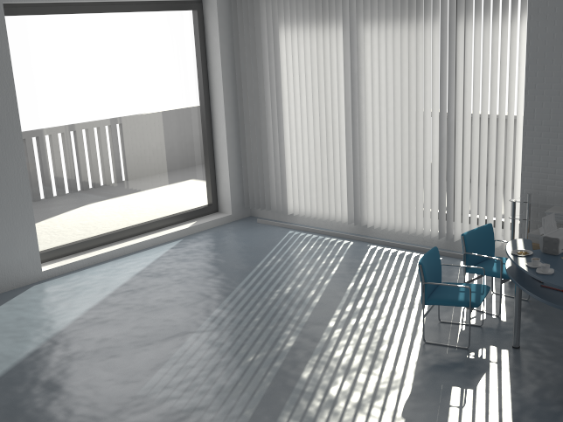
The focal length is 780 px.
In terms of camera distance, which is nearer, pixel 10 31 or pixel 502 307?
pixel 502 307

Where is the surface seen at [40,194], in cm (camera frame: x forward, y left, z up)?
(894, 275, 19)

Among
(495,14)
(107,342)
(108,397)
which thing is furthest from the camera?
(495,14)

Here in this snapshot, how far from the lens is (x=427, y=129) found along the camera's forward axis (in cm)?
878

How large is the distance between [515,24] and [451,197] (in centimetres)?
200

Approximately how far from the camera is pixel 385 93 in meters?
9.14

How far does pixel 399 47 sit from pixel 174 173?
3.44 m

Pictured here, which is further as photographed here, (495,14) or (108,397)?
(495,14)

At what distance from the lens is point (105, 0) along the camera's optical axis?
8910 mm

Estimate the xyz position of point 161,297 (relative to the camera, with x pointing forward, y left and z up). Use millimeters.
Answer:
(7934, 1232, -889)

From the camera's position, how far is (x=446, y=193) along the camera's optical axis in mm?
9350

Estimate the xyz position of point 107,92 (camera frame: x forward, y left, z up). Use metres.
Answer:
(9.47, 2.09, 1.43)

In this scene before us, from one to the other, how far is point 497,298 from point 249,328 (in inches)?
95.4

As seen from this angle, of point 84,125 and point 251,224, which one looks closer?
point 84,125

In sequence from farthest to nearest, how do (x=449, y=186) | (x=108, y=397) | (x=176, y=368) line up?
1. (x=449, y=186)
2. (x=176, y=368)
3. (x=108, y=397)

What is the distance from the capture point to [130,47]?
9.65m

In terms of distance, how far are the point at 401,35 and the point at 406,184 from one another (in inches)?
67.1

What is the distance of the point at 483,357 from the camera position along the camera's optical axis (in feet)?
20.1

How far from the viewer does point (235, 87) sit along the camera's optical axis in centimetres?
1060

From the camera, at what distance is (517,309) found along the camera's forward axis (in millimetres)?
6196

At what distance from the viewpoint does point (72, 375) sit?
6.22 m

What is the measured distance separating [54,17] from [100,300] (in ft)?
10.7

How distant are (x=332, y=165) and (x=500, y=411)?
16.5 feet
